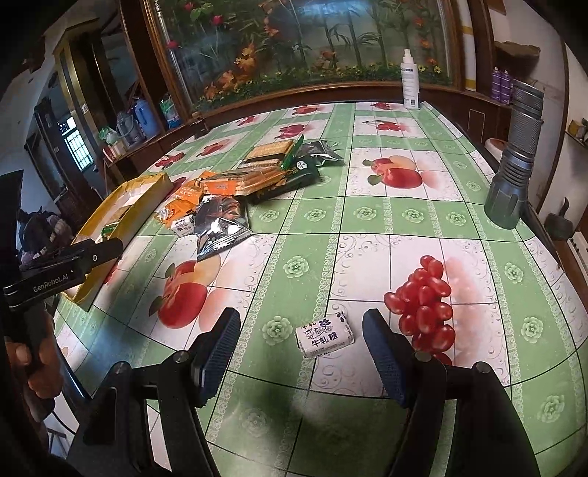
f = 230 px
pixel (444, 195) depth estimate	21 centimeters
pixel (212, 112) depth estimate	120 centimeters
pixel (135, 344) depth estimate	17 centimeters
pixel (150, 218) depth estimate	32 centimeters
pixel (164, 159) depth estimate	56 centimeters
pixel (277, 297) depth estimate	17 centimeters
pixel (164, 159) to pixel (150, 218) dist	37 centimeters
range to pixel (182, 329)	17 centimeters
